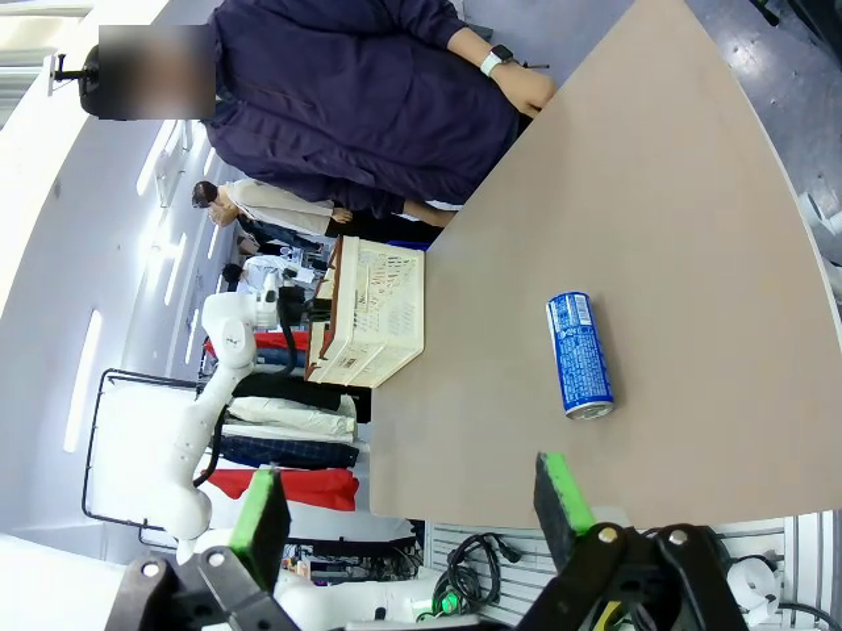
Question: how wide is the basket, more than 110 millimeters? Yes or no?
Answer: yes

Question: Teleop here, how wide is the blue can so I can set the jaws?
Answer: about 49 millimeters

Question: The length of the blue can is what?
Answer: about 138 millimeters

Question: I'd like to know which is nearer the camera: the basket or the blue can.
Answer: the blue can

